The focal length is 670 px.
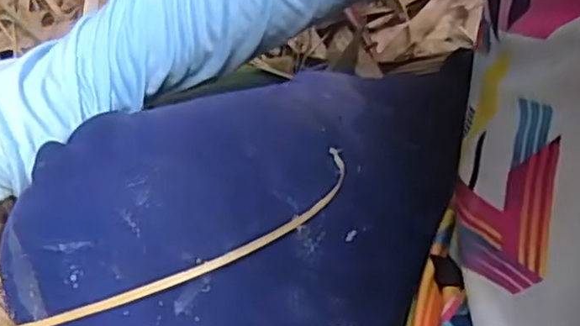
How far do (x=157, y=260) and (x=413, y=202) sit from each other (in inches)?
5.43

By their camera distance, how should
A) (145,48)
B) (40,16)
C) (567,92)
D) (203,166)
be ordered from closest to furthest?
(567,92), (203,166), (145,48), (40,16)

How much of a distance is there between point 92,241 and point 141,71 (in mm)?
145

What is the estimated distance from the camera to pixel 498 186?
277 millimetres

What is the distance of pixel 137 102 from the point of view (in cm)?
41.2

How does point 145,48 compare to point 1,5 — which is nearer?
point 145,48

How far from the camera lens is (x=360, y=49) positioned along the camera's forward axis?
655 mm

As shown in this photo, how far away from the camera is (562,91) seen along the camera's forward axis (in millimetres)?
241

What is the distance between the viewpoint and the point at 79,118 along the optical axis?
38.7 cm

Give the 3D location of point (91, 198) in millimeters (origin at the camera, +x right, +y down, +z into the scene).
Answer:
(-90, 16, 297)

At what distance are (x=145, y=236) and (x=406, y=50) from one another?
452 millimetres

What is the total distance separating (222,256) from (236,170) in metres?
0.045

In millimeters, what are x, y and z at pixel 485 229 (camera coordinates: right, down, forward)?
(80, 27, 286)

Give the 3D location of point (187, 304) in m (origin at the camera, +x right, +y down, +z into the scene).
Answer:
(-0.045, 0.063, 0.297)

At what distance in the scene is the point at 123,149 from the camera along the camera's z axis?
1.034ft

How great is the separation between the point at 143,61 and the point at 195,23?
3.9 centimetres

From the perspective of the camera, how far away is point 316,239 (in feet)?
1.057

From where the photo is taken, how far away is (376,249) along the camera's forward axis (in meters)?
0.344

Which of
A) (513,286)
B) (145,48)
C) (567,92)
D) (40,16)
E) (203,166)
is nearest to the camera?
(567,92)

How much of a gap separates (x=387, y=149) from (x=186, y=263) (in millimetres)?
127

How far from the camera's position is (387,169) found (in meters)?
0.354

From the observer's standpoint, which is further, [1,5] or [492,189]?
[1,5]
